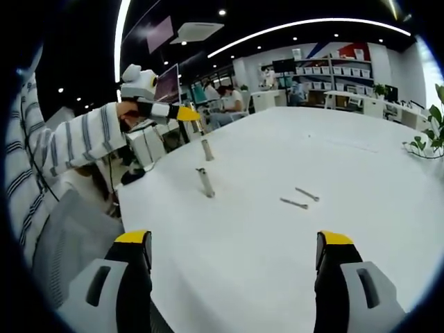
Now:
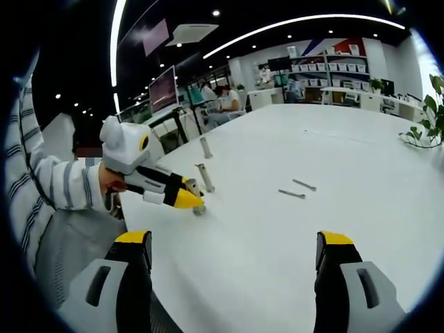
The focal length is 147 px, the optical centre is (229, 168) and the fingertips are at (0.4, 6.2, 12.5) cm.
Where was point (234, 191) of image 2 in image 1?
[235, 197]
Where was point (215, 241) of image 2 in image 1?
[214, 247]
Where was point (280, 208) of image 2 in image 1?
[281, 217]
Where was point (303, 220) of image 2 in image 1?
[305, 230]
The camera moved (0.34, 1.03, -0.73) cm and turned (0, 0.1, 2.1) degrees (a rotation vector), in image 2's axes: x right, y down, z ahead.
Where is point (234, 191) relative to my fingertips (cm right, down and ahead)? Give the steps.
In image 1: (235, 197)
Lens distortion: small
Without the rotation = (235, 197) rotated by (0, -0.1, -2.1) degrees = (236, 197)
Shift in y = 197 - 191 = 6 px, too small to triangulate
Depth ≈ 28.7 cm
Right of the camera ≈ 0.9 cm
Down from the camera ≈ 4.7 cm
Offset = (right, down, depth) - fingertips = (0.9, 4.7, 28.7) - (0.4, 6.2, 12.5) = (0.5, -1.5, 16.2) cm
Would the fingertips close on that exact spot? no
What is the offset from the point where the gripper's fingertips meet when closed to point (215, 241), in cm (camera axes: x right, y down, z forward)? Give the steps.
In image 1: (214, 247)
Lens distortion: too large to triangulate
Depth ≈ 19.8 cm
Right of the camera ≈ -2.1 cm
Down from the camera ≈ 10.8 cm
Offset = (right, down, depth) - fingertips = (-2.1, 10.8, 19.8) - (0.4, 6.2, 12.5) = (-2.5, 4.6, 7.3) cm
Would the fingertips close on that exact spot? no
